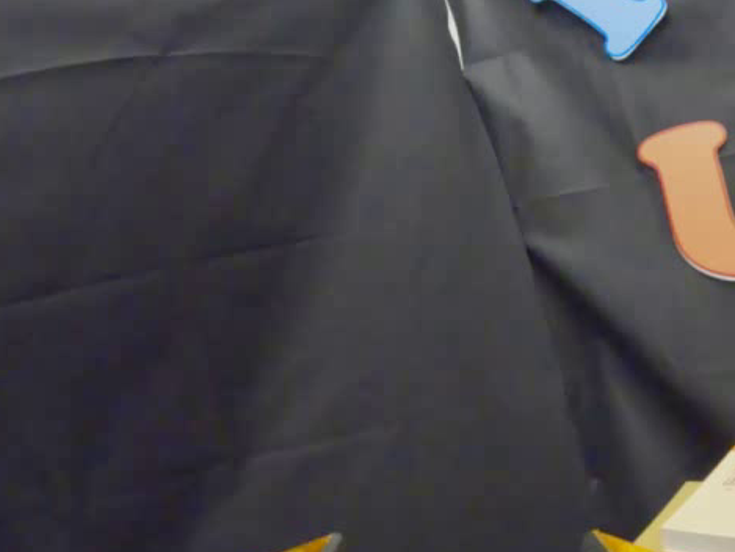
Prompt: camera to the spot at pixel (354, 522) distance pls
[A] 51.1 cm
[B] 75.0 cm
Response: [B] 75.0 cm

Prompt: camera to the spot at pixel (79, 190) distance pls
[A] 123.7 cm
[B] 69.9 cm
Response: [B] 69.9 cm

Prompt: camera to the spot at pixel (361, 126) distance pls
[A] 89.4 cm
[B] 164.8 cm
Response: [A] 89.4 cm

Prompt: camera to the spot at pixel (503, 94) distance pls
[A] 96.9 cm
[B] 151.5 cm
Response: [A] 96.9 cm

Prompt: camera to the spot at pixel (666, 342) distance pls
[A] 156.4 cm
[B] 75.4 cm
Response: [B] 75.4 cm

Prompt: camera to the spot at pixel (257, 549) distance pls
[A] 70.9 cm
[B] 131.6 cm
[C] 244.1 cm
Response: [A] 70.9 cm

